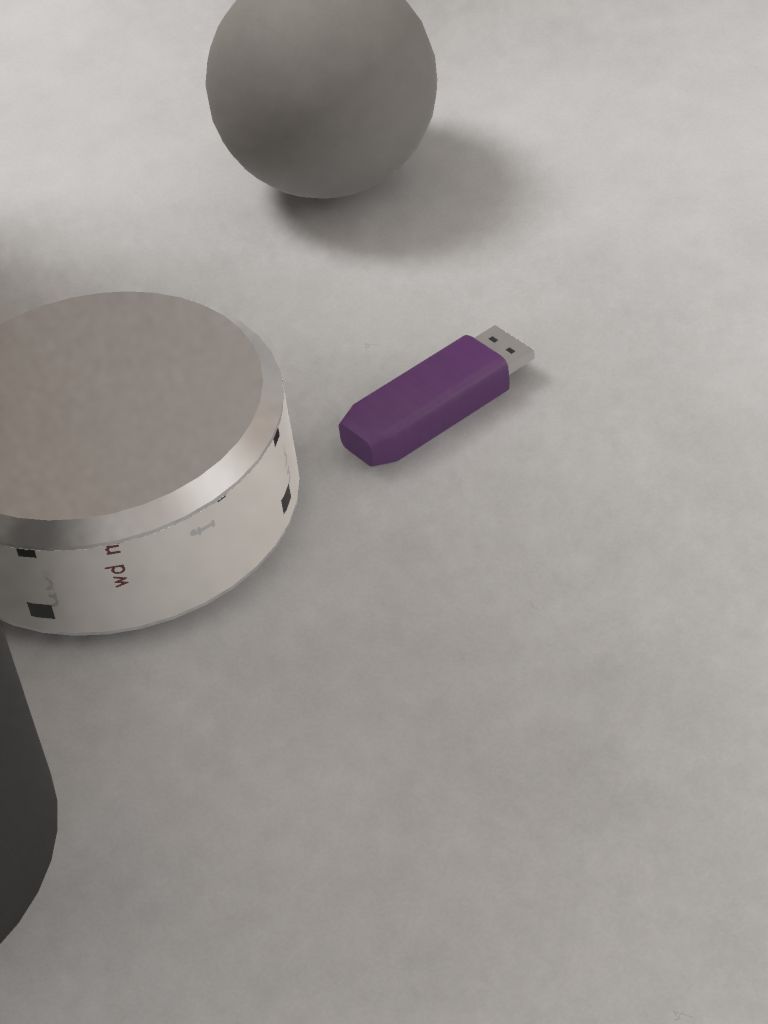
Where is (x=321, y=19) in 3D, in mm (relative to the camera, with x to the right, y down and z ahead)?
(-16, -124, 535)

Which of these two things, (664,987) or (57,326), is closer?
(664,987)

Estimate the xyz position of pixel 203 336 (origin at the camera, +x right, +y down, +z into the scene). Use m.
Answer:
(-0.041, -0.040, 0.484)

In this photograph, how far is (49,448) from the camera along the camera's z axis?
0.461m

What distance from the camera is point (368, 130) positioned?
1.779ft

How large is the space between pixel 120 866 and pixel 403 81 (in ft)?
0.736

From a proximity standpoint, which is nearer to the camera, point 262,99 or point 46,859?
point 46,859

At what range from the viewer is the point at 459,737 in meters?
0.436

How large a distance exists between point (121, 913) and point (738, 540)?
0.157m

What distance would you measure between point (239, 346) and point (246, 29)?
0.105 meters

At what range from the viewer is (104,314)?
1.620 feet

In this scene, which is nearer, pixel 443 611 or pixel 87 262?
pixel 443 611

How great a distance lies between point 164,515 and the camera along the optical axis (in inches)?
17.57

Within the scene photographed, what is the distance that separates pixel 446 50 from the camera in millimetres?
627

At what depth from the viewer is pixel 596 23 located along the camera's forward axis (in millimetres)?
629

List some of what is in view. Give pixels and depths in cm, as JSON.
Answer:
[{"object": "plug", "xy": [432, 396], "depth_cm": 49.8}]

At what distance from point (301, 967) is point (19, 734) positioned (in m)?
0.069

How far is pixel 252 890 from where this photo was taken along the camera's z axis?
1.358ft
